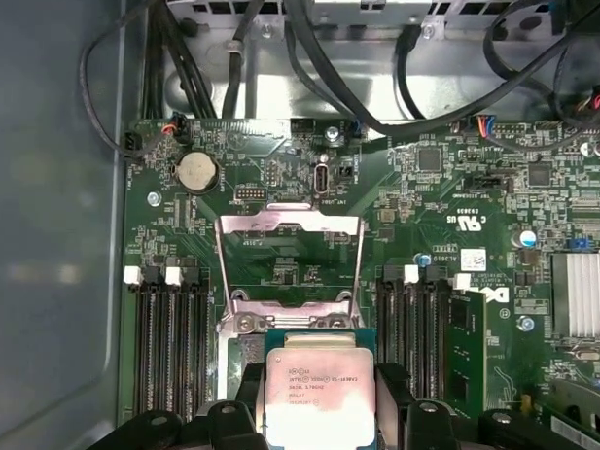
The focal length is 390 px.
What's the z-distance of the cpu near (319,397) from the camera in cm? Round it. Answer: 15
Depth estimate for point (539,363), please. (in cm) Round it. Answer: 20
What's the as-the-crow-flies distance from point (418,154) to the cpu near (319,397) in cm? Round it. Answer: 13
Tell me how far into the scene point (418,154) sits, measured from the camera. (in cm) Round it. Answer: 21
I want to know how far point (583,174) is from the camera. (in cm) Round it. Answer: 20
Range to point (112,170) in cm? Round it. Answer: 20
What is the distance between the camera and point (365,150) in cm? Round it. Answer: 21
